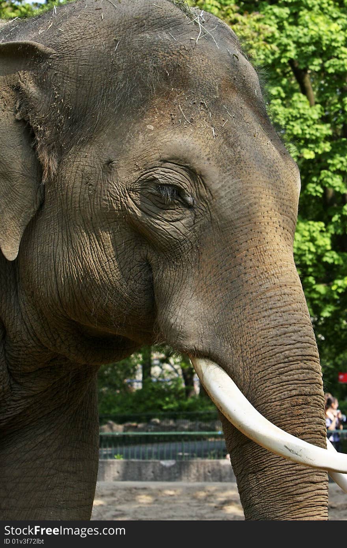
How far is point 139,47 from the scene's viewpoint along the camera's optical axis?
3119mm

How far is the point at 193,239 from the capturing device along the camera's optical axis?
9.29 feet

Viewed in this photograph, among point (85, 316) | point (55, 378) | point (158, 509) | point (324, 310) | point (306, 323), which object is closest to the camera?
point (306, 323)

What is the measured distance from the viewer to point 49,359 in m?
3.70

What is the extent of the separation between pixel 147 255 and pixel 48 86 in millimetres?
898

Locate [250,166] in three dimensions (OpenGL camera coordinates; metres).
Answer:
(0.29, 0.41, -2.83)

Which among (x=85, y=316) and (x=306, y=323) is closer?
(x=306, y=323)

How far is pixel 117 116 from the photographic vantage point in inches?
120

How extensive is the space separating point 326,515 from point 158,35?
2.01m

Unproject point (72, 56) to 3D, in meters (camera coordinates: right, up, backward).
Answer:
(-0.43, 0.93, -3.20)

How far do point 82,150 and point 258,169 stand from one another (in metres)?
0.76

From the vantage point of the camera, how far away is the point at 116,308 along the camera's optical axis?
121 inches

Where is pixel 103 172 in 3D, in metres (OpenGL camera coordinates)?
(-0.28, 0.41, -3.01)

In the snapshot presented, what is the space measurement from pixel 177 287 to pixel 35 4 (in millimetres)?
11401

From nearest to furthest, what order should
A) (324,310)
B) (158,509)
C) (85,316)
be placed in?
(85,316)
(158,509)
(324,310)

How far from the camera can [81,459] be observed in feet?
13.4

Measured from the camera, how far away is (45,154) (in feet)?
10.4

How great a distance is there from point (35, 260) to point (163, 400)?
20.0 meters

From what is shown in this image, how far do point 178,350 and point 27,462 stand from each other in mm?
1588

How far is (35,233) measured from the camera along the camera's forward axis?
10.8 ft

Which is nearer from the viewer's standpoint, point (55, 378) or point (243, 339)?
point (243, 339)

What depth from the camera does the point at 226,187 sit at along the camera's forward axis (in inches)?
110

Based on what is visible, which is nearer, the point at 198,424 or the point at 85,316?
the point at 85,316
